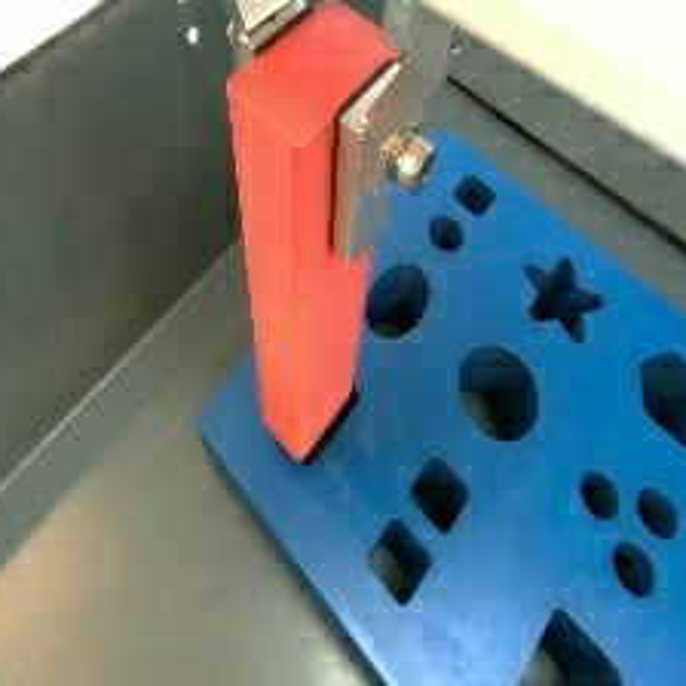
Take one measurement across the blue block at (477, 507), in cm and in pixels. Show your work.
True size ≈ 23.0 cm
Edges: (353, 651), (659, 300)
Size in pixels = sqrt((659 - 353)^2 + (651 - 300)^2) = 466 px
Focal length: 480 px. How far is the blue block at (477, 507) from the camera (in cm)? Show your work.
Distance = focal length * true size / size in pixels = 480 * 23.0 / 466 = 23.7 cm
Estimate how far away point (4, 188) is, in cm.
24.0
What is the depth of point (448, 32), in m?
0.091
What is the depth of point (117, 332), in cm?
31.5
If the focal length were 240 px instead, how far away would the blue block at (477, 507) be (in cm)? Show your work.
Distance = focal length * true size / size in pixels = 240 * 23.0 / 466 = 11.8 cm
